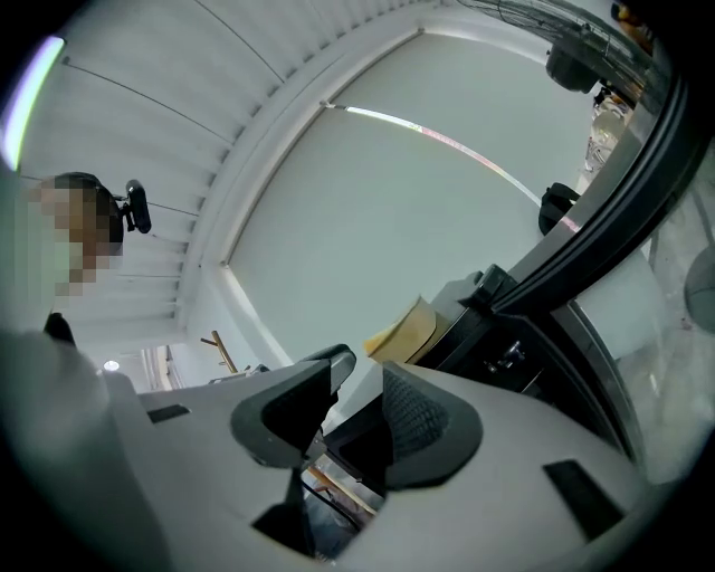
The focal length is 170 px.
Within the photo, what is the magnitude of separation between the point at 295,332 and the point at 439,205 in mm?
1152

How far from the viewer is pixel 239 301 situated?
118.5cm

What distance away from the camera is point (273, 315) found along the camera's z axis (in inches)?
44.57

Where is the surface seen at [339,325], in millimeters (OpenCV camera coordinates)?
(-116, 256, 950)

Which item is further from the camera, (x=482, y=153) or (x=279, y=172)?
(x=279, y=172)

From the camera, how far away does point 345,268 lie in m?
0.939

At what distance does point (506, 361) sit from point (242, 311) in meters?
1.457

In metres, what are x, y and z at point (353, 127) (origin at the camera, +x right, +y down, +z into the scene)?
(-0.039, -1.080, 0.941)

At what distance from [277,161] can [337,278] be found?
112.9 cm

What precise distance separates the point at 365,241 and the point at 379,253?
0.099 meters

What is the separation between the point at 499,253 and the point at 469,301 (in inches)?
32.48

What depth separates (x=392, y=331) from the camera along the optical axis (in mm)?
214

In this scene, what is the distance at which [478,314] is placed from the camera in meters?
0.149

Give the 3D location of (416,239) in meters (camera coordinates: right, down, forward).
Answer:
(0.290, -0.212, 0.818)

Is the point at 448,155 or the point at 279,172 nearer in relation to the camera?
the point at 448,155

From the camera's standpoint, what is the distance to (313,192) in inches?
40.54

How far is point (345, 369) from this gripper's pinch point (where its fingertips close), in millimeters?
97

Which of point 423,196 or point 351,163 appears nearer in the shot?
point 423,196

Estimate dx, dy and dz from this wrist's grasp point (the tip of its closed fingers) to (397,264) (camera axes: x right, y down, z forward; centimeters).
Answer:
(20.2, -14.1, 74.1)

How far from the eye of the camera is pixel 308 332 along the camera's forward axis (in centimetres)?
102.2

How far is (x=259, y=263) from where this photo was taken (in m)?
1.191

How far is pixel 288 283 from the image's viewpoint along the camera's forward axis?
3.546 feet

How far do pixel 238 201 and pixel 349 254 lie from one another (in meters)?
1.114

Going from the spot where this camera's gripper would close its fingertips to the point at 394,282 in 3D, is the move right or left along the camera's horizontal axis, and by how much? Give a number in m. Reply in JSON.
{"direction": "right", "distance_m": 0.190}

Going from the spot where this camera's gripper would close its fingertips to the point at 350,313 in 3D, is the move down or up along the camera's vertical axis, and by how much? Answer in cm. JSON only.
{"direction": "down", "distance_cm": 12.6}
